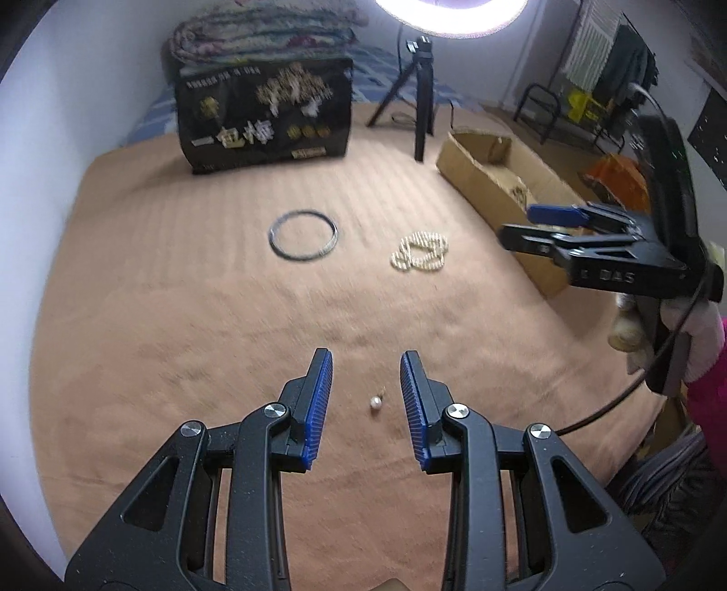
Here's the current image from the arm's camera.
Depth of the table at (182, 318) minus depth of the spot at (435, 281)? -5.9 cm.
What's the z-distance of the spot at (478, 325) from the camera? 25.4 cm.
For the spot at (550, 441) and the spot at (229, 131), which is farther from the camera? The spot at (229, 131).
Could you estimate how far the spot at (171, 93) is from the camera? 58.1 cm.
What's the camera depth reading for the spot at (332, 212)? 30.8 cm.
